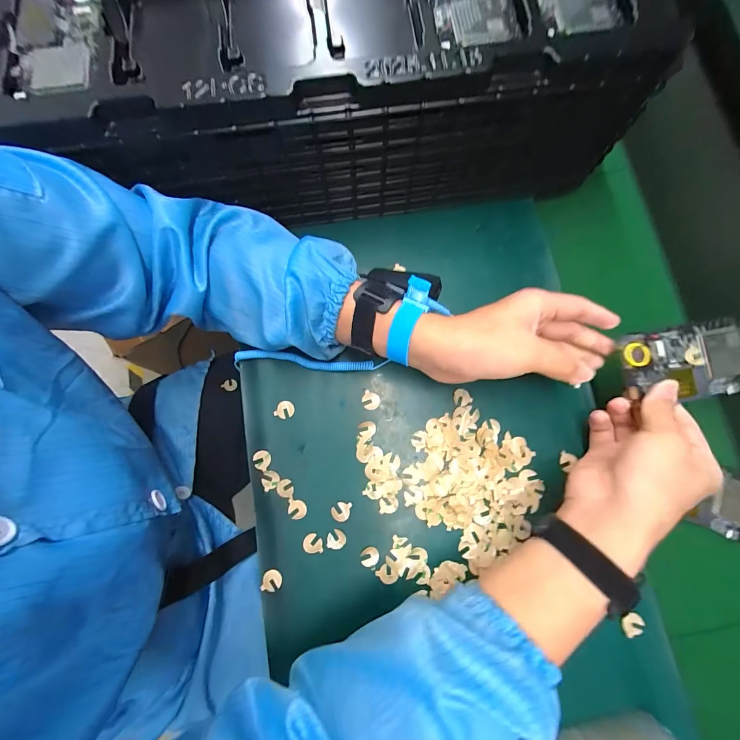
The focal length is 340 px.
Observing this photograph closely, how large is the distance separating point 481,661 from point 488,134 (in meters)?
0.401

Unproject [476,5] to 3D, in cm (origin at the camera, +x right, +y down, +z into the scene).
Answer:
(8.3, -28.1, 26.5)

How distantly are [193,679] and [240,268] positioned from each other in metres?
0.455

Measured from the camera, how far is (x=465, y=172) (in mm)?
348

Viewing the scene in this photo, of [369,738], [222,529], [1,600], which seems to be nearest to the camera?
[1,600]

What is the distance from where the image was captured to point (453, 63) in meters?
0.250

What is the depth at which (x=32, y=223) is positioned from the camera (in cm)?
21.4

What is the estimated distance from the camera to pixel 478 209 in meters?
0.384

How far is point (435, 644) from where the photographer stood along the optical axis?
0.223 metres

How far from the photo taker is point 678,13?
0.790 feet

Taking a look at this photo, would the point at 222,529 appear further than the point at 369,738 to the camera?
Yes

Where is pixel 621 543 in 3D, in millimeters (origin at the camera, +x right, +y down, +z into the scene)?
(168, 116, 229)

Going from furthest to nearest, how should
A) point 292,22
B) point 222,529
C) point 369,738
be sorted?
point 222,529 > point 292,22 > point 369,738

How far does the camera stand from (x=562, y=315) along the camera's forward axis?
292 mm

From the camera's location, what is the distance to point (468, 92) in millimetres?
263

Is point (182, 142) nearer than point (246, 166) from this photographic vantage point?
Yes

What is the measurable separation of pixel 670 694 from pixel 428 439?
0.292 meters

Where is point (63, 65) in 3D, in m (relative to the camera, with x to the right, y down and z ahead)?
(-0.222, -0.221, 0.249)

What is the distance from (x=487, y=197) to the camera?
38.2 centimetres

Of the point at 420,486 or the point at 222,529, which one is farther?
the point at 222,529

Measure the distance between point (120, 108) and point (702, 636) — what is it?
0.657 meters

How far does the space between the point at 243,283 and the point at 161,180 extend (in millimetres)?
108

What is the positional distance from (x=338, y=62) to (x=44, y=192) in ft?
0.713
